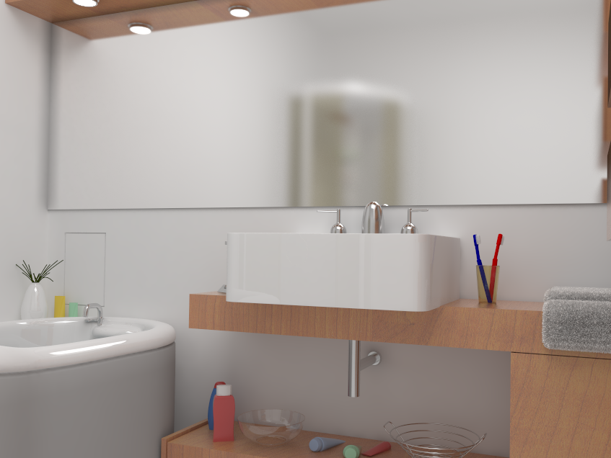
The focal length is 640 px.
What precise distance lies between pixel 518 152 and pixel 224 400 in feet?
4.49

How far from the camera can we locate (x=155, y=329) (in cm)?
240

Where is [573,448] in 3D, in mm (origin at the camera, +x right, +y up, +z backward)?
(753, -618, -1767)

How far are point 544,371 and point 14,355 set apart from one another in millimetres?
1463

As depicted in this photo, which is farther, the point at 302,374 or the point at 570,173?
the point at 302,374

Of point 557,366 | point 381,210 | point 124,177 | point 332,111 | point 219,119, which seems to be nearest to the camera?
point 557,366

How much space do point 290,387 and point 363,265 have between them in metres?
0.88

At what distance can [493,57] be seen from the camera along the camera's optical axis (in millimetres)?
2238

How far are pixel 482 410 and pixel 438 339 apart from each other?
47cm

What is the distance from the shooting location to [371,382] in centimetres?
238

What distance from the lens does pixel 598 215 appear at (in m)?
2.09

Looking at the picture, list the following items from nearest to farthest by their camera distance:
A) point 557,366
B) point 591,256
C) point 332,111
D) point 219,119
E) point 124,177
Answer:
point 557,366 → point 591,256 → point 332,111 → point 219,119 → point 124,177

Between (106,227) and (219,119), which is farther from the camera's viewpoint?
(106,227)

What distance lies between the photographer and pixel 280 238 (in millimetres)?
1946

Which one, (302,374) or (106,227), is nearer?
(302,374)

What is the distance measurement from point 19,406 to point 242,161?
128cm

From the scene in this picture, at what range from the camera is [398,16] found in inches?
93.8

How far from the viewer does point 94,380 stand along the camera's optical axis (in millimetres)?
2048

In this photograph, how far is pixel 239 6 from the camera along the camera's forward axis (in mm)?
2659

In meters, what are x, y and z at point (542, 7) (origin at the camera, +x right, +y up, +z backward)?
(0.81, 0.76, -2.18)

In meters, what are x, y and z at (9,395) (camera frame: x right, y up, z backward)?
(-0.76, -0.43, -1.66)

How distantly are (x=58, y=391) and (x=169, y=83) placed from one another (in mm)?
1420

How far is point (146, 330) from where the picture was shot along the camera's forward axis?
260 centimetres
